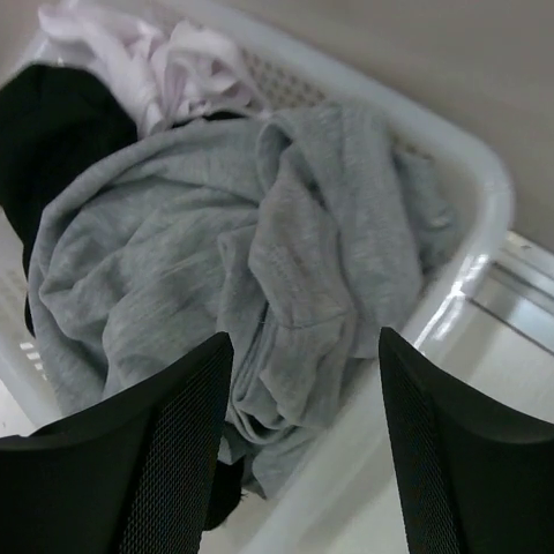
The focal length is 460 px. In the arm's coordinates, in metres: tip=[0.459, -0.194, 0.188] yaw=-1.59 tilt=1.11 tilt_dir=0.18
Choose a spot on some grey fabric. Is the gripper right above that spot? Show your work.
Grey fabric: at (285, 233)
Where the gripper would land: (359, 347)
Error right in the image ~ -0.022 m
Error up in the image ~ 0.048 m
Image right, in the arm's axes = (cos(yaw), sin(yaw)) = (cos(-1.59), sin(-1.59)) = (-0.019, -1.000)
Image up, in the arm's axes = (-sin(yaw), cos(yaw)) = (1.000, -0.019)
Move = error right * image right + error up * image up = -0.022 * (-0.019, -1.000) + 0.048 * (1.000, -0.019) = (0.048, 0.021) m
Goal = tip + move = (0.459, -0.194) + (0.048, 0.021) = (0.507, -0.173) m
Distance to move = sqrt(0.048**2 + 0.021**2) = 0.052 m
Lined up (within 0.02 m)? 0.052 >= 0.02, so no
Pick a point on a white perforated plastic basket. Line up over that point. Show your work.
White perforated plastic basket: at (296, 75)
Where the gripper would land: (359, 347)
Error right in the image ~ -0.032 m
Error up in the image ~ 0.148 m
Image right, in the arm's axes = (cos(yaw), sin(yaw)) = (cos(-1.59), sin(-1.59)) = (-0.019, -1.000)
Image up, in the arm's axes = (-sin(yaw), cos(yaw)) = (1.000, -0.019)
Move = error right * image right + error up * image up = -0.032 * (-0.019, -1.000) + 0.148 * (1.000, -0.019) = (0.149, 0.029) m
Goal = tip + move = (0.459, -0.194) + (0.149, 0.029) = (0.608, -0.165) m
Distance to move = sqrt(0.149**2 + 0.029**2) = 0.152 m
Lined up already (within 0.02 m)? 0.152 >= 0.02, so no
